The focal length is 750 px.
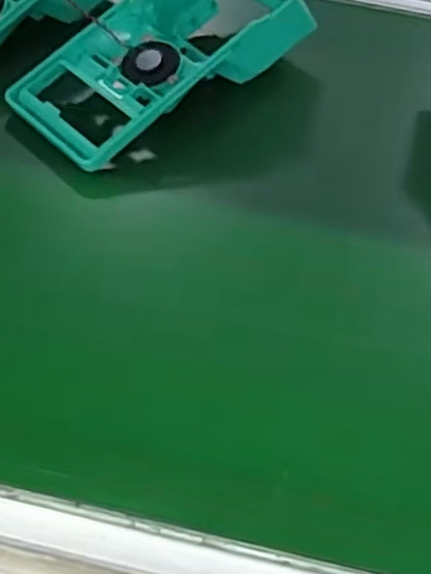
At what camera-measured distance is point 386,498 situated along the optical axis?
33.26 inches

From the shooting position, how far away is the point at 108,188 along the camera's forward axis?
41.2cm

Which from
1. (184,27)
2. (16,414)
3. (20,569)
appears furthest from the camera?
(16,414)

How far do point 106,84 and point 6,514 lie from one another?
0.242 meters

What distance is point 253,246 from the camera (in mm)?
872

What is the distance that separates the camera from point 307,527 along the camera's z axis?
2.793 feet

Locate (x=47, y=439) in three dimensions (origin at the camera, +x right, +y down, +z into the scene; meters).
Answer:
(-0.170, 0.154, 0.789)

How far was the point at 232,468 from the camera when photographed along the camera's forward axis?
2.819ft

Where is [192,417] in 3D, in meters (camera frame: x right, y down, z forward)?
(-0.025, 0.144, 0.856)

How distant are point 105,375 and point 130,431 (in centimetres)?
6.9

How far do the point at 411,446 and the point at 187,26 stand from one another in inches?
22.04

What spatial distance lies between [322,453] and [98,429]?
0.252 m

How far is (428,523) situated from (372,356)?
18.7cm

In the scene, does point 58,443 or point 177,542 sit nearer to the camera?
point 177,542

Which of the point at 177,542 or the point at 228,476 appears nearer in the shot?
the point at 177,542

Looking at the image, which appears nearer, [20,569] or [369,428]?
[20,569]

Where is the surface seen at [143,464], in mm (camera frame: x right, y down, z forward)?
(-77, 189, 833)

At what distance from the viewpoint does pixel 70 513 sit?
0.290 metres

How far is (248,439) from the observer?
34.05 inches

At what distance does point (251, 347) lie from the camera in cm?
87.5

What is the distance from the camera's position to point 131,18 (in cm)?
44.5

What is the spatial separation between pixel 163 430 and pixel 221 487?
90 millimetres

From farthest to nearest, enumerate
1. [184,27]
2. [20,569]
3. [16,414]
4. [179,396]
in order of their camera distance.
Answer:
[179,396], [16,414], [184,27], [20,569]
